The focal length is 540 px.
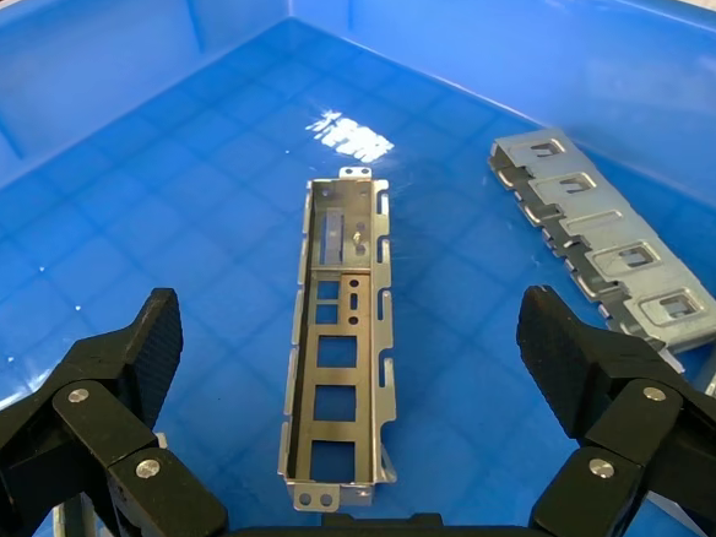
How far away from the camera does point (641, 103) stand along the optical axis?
237 mm

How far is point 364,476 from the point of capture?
0.558ft

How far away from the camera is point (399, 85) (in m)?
0.294

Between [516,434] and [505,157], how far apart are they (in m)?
0.123

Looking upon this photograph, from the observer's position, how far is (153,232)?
236 millimetres

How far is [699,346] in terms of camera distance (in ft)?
0.644

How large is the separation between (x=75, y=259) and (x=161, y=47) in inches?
4.87

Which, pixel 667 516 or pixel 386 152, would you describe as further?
pixel 386 152

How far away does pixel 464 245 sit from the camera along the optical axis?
0.763ft

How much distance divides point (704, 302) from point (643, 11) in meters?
0.115

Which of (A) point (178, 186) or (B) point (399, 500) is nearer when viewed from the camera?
(B) point (399, 500)

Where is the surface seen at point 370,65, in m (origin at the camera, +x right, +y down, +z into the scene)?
(0.007, -0.115, 0.304)

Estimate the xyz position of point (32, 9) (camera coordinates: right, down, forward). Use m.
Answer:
(-0.138, -0.110, 0.217)

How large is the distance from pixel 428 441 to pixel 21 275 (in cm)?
18.3

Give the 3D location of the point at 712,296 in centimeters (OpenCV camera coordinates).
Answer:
(12.6, 1.0, 19.9)

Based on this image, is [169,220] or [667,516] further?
[169,220]

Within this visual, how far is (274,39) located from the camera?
12.53 inches

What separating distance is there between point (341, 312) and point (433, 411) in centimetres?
4.9

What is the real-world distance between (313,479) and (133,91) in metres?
0.220

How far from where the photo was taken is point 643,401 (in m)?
0.107

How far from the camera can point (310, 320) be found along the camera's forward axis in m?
0.201
